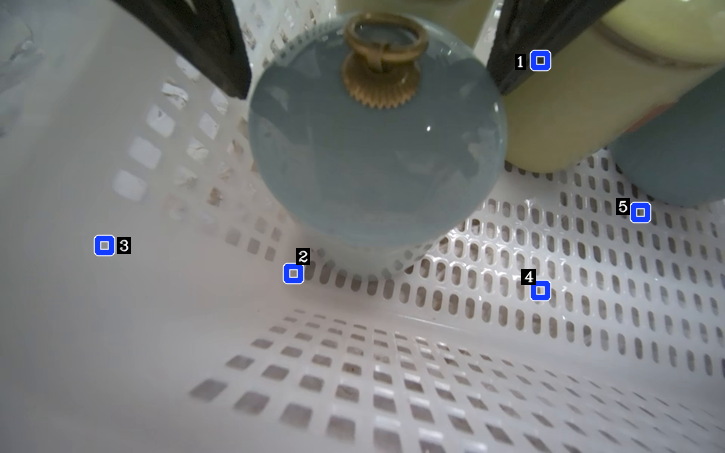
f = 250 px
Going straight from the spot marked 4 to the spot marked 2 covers 144 mm.
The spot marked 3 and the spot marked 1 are 128 mm apart.
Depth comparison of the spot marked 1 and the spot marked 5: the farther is the spot marked 5.
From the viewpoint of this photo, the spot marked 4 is 150 mm away.
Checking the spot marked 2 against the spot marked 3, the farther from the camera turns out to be the spot marked 2.
